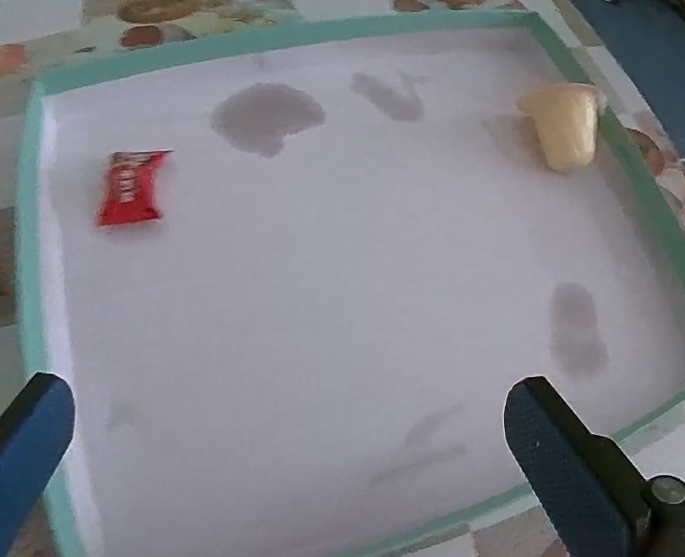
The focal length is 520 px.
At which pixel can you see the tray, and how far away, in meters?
[35,221], 0.185 meters

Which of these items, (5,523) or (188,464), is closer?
(5,523)

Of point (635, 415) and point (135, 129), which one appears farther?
point (135, 129)

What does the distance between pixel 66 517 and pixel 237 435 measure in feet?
0.230

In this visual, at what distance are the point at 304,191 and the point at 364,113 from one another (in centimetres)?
5.7

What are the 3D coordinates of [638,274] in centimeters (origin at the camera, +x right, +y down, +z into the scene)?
(15.3, 0.2, 23.9)

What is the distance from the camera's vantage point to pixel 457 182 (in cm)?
24.4

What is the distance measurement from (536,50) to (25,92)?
300 mm

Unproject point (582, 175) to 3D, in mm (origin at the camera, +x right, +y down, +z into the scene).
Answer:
(132, -52, 259)

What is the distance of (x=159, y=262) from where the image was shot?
8.14 inches

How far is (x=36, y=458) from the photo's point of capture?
82 millimetres

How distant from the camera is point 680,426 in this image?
21.2 cm

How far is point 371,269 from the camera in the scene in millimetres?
220

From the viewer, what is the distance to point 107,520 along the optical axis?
0.541 ft

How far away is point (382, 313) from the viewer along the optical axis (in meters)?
0.213

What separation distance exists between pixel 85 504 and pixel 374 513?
10.6 cm

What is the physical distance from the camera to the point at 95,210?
0.692 feet
